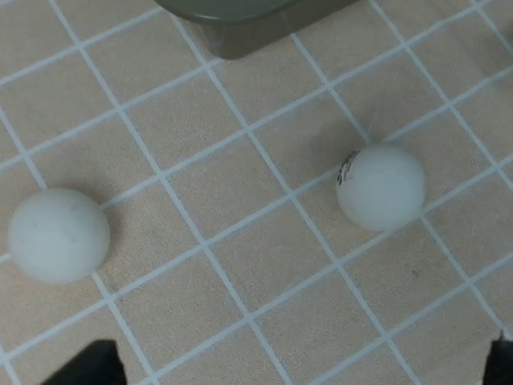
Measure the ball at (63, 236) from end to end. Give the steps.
Real size ≈ 3.9 cm
Opposite edges: (7, 236), (109, 236)
Size in the image = 109 − 7 = 102 px
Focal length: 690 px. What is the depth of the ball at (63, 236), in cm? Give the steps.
Distance = focal length × real size ÷ size in the image = 690 × 3.9 ÷ 102 = 26.4 cm
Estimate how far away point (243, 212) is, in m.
0.318
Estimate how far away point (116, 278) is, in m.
0.303
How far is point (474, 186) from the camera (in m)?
0.334
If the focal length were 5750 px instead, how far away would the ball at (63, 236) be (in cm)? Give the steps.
Distance = focal length × real size ÷ size in the image = 5750 × 3.9 ÷ 102 = 219.9 cm
